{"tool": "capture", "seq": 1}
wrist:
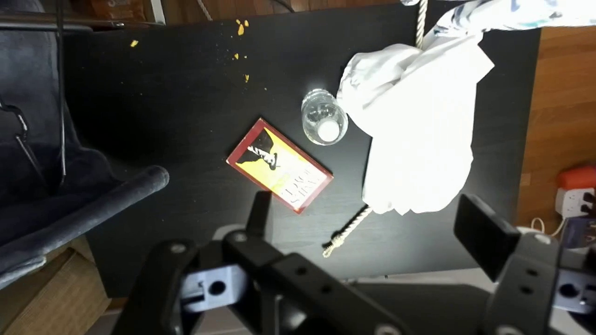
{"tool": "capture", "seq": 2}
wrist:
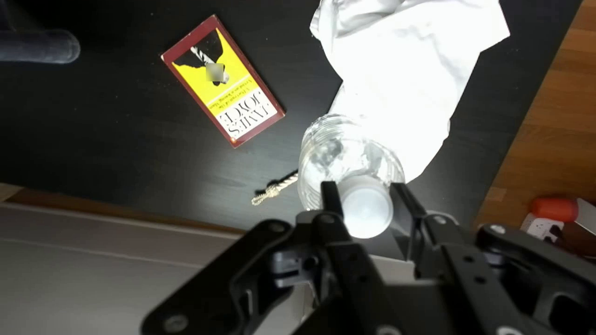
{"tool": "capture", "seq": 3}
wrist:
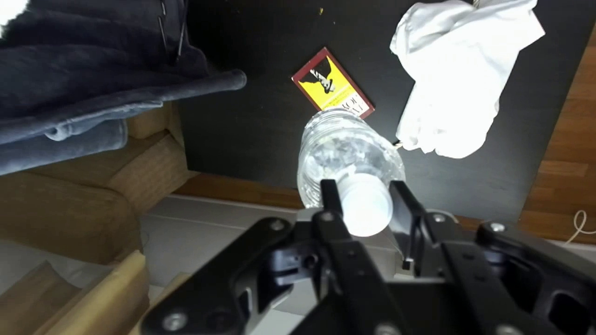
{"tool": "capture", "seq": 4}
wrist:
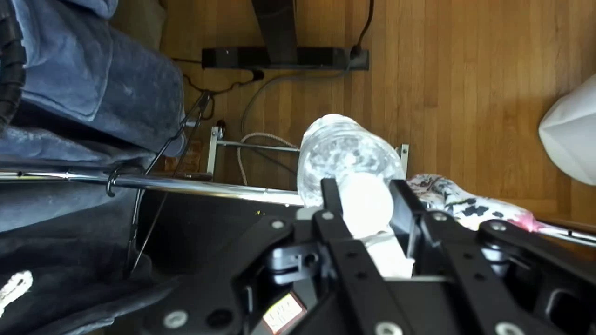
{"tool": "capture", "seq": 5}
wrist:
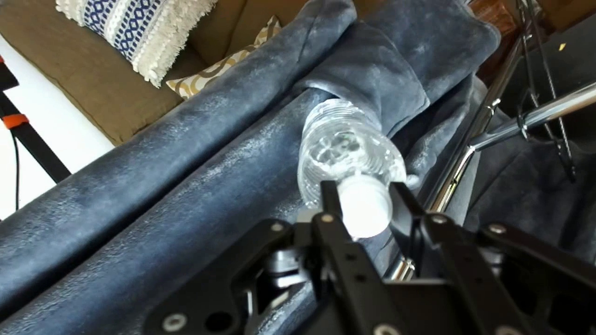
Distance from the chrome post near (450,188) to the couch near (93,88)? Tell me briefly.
Approximately 1271 mm.
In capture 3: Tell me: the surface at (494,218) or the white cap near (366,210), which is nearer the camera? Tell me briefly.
The white cap near (366,210), by the look of it.
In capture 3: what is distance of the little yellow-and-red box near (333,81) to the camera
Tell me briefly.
784 mm.
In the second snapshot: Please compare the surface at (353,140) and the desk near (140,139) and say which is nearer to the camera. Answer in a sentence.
The surface at (353,140) is closer.
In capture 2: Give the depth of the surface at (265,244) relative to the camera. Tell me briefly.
Roughly 110 mm.
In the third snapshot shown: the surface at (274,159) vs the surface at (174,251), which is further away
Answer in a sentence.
The surface at (174,251) is farther.
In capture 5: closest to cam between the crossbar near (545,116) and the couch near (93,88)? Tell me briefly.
The crossbar.
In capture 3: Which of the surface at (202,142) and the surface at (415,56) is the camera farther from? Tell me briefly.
The surface at (202,142).
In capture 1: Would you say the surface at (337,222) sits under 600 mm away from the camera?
No.
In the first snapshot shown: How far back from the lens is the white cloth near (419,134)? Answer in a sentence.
I'd say 587 mm.
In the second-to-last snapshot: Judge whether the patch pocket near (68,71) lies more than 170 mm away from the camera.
Yes.
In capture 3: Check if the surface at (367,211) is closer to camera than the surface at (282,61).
Yes.
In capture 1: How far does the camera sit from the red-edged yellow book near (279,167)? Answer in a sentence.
I'd say 655 mm.
